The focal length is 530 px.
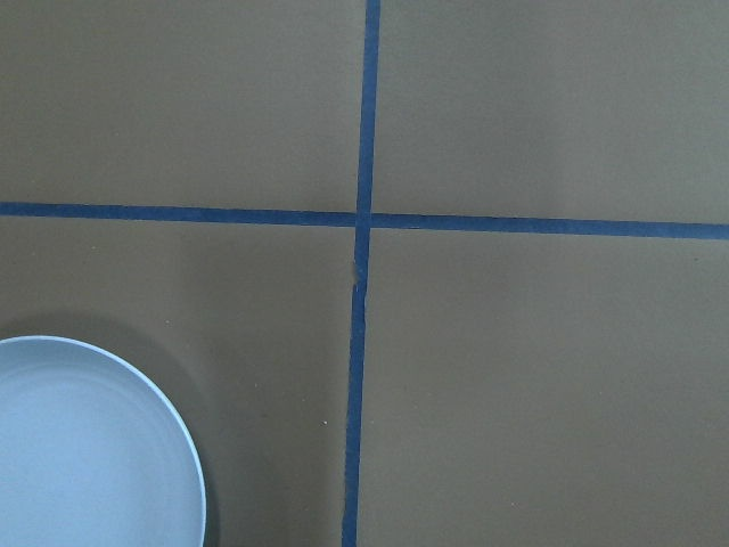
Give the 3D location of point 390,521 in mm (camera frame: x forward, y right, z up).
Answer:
(366, 17, -173)

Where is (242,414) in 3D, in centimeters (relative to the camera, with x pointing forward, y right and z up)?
(37.4, -8.8, -10.1)

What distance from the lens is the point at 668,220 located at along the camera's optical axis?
1.185 feet

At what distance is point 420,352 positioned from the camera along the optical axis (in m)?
0.37

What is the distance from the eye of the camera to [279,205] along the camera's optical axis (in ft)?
1.23

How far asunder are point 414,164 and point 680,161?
0.600ft

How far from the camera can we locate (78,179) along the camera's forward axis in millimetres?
384

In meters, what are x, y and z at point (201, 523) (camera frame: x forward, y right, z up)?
(0.350, -0.110, -0.168)

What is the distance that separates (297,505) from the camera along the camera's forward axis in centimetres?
37.0

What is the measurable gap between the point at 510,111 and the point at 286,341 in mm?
226

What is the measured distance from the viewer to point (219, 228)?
0.38 meters

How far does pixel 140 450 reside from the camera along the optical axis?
14.64 inches

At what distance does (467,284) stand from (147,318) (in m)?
0.23

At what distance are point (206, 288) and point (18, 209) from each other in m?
0.15

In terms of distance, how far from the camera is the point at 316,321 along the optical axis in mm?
372

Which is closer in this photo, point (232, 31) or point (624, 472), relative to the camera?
point (624, 472)

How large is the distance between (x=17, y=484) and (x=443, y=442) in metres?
0.30

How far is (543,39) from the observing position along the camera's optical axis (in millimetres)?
369

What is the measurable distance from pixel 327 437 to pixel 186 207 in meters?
0.19
